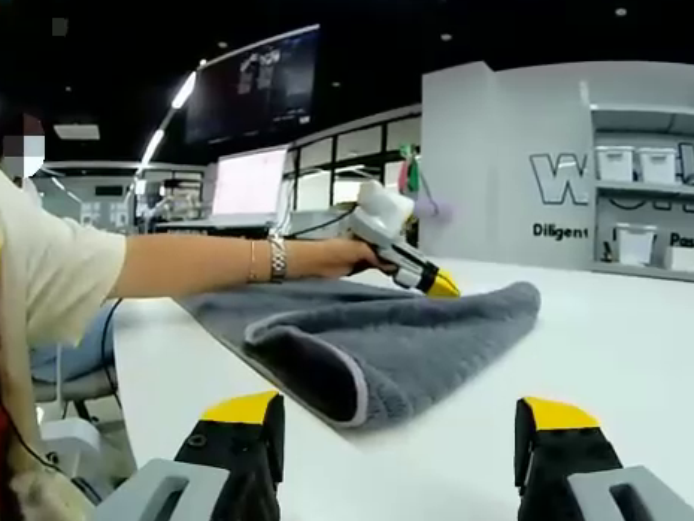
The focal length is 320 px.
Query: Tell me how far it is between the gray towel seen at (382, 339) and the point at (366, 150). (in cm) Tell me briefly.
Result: Straight-line distance, the gray towel seen at (382, 339) to the point at (366, 150): 466.4cm.
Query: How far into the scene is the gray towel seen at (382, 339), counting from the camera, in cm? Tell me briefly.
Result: In this image, the depth of the gray towel seen at (382, 339) is roughly 28.3cm.
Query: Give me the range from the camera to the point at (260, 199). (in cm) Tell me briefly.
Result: The distance from the camera to the point at (260, 199) is 98.9cm.
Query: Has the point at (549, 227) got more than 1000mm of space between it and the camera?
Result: yes
